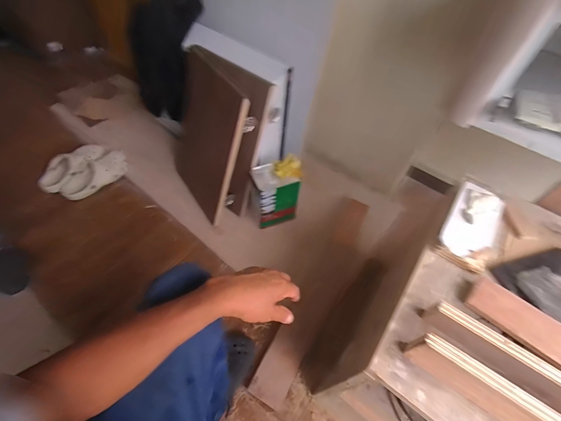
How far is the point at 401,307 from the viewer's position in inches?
18.53

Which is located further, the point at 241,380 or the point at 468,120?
the point at 241,380

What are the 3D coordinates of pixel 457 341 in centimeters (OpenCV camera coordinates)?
(26.5, 19.5, 44.8)

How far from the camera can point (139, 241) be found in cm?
108.6

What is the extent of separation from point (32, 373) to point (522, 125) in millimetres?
856

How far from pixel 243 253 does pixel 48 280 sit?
2.283 ft

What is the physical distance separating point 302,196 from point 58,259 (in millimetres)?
956

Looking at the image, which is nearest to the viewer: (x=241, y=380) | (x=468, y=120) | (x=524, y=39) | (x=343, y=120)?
(x=524, y=39)

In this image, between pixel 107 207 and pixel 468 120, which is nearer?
pixel 468 120

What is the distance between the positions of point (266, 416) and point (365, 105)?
1.046 m

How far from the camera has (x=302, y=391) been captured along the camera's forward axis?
2.676 ft

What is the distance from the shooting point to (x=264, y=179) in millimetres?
967

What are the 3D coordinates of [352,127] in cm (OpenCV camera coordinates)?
(28.7, -33.6, 115.1)

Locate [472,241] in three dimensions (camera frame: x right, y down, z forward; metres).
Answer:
(0.348, 0.054, 0.533)

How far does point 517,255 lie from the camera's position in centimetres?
54.5

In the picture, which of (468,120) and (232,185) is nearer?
(468,120)

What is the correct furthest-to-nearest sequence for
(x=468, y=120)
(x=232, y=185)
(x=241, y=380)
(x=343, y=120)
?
(x=343, y=120), (x=232, y=185), (x=241, y=380), (x=468, y=120)

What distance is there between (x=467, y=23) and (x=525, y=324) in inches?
23.81

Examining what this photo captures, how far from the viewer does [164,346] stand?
15.41 inches

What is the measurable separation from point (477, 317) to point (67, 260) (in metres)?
1.244

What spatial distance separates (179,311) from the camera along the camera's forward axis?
0.401 meters

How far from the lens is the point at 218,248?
113.1 centimetres

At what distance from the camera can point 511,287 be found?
0.499m
